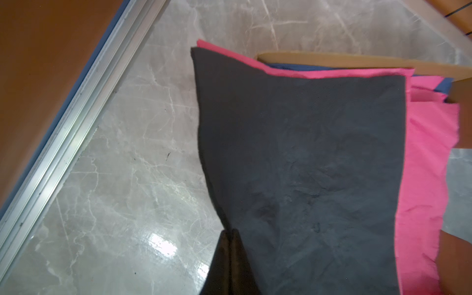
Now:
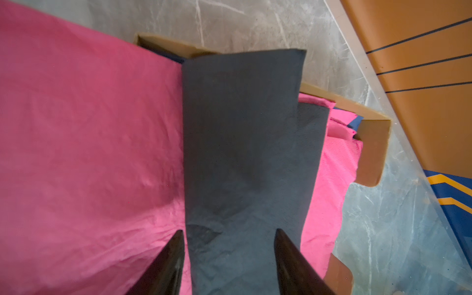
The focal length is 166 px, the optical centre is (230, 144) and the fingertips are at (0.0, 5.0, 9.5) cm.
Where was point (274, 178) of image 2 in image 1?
[357, 145]
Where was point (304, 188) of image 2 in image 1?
[394, 152]
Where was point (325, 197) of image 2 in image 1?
[420, 164]
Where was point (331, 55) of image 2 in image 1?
[399, 31]
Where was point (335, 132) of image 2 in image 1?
[420, 97]
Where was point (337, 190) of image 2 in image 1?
[435, 157]
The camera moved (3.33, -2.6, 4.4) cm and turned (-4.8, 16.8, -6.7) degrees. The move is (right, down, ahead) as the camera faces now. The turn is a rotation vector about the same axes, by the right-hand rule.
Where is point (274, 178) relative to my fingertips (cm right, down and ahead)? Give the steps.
In image 1: (357, 145)
Lens distortion: small
Corrected for the turn = (357, 145) rotated by (4.8, -16.8, 6.7) degrees = (292, 142)
Shift in y = 142 - 178 = -36 px
Pixels from centre = 142 - 144 = -2 px
Depth = (focal length * move down - pixels from centre * move ahead) / shift = (166 * (-2.6) - (-2) * 4.4) / (-36) = (-431.6 - (-8.8)) / (-36) = -422.8 / (-36) = 11.7 cm
Right of the camera: about 3.1 cm
Down from the camera: about 2.2 cm
From the fingertips = (right, down, depth) - fingertips = (3.1, 2.2, 11.7) - (0.0, 5.0, 9.5) = (3.1, -2.8, 2.2) cm
Is that point where the fingertips would close? no
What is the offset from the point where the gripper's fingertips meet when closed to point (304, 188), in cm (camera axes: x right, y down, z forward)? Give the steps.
In image 1: (394, 152)
Lens distortion: small
Corrected for the turn = (394, 152) rotated by (4.8, -16.8, 6.7) degrees = (317, 151)
Shift in y = 151 - 188 = -37 px
Pixels from centre = 151 - 144 = 7 px
Depth = (focal length * move down - pixels from centre * move ahead) / shift = (166 * (-2.6) - 7 * 4.4) / (-37) = (-431.6 - 30.8) / (-37) = -462.4 / (-37) = 12.5 cm
Right of the camera: about 5.6 cm
Down from the camera: about 3.1 cm
From the fingertips = (right, down, depth) - fingertips = (5.6, 3.1, 12.5) - (0.0, 5.0, 9.5) = (5.6, -1.9, 3.0) cm
Is that point where the fingertips would close? no
